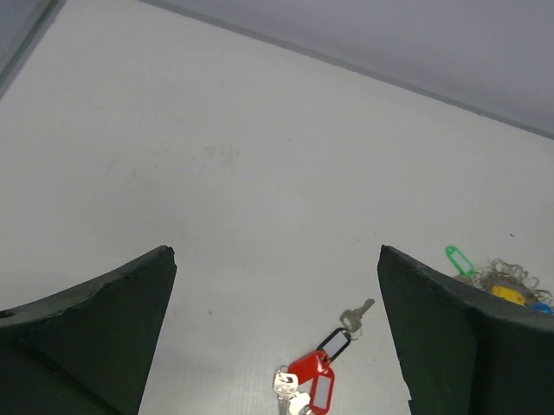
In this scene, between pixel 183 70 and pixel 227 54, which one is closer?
pixel 183 70

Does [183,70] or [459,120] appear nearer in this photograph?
[183,70]

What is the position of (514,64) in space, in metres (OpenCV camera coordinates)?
(0.389, -0.241, 0.551)

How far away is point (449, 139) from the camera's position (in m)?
0.57

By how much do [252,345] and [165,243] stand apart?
145mm

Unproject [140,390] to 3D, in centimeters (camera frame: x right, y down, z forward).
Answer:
(-4.6, 6.0, 11.2)

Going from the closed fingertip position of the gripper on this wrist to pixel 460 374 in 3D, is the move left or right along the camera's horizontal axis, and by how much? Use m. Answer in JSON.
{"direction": "right", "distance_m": 0.044}

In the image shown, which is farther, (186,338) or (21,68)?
(21,68)

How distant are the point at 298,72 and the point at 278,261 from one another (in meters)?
0.32

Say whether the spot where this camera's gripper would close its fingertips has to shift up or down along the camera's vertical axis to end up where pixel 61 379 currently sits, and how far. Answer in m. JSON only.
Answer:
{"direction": "down", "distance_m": 0.018}

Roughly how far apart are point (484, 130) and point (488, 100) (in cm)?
6.4

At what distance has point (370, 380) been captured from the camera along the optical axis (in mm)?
375

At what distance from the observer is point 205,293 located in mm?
366

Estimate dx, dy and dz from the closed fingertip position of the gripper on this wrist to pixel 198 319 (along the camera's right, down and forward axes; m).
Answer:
(-0.082, 0.095, 0.204)

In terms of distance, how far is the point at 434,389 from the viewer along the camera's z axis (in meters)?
0.09

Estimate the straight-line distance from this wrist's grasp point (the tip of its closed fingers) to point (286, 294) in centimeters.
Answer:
25.2

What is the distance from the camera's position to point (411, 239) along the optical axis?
466 millimetres

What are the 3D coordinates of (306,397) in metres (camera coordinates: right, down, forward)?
(0.030, 0.193, 0.348)

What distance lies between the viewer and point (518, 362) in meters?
0.06

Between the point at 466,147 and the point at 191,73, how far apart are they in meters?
0.46

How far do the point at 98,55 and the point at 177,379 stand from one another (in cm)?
41.9

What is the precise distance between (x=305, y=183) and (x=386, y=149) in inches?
6.16

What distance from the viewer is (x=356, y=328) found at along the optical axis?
394 millimetres

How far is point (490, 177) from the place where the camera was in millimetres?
559

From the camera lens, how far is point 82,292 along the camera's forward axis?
90 mm

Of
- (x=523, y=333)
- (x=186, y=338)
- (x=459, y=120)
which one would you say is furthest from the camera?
(x=459, y=120)

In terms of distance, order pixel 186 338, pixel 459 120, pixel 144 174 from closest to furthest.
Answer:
pixel 186 338 < pixel 144 174 < pixel 459 120
